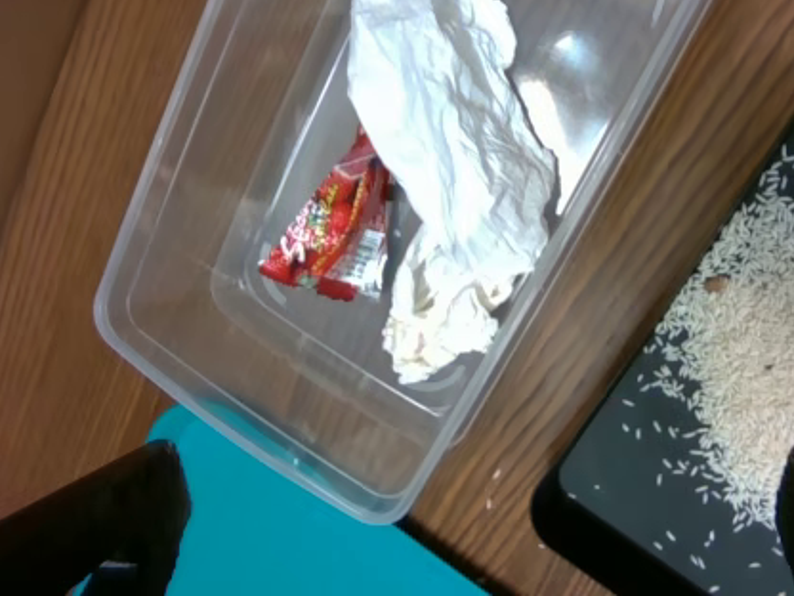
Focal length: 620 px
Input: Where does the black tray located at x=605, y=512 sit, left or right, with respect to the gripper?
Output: Right
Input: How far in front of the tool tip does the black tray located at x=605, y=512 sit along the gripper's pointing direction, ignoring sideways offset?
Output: Roughly 186 millimetres
